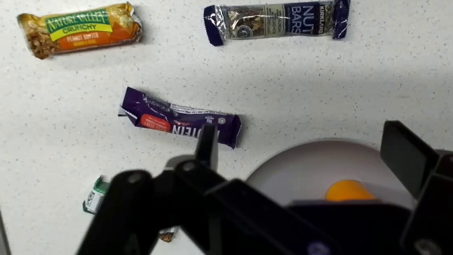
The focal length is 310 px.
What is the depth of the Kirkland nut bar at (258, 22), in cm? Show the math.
Physical size ≈ 16.1 cm
Edges: (205, 26), (347, 17)
Size in pixels = sqrt((347 - 205)^2 + (26 - 17)^2) = 142 px
Distance = focal length * physical size / size in pixels = 310 * 16.1 / 142 = 35.1 cm
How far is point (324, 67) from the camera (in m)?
0.38
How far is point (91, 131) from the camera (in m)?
0.40
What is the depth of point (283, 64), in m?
0.38
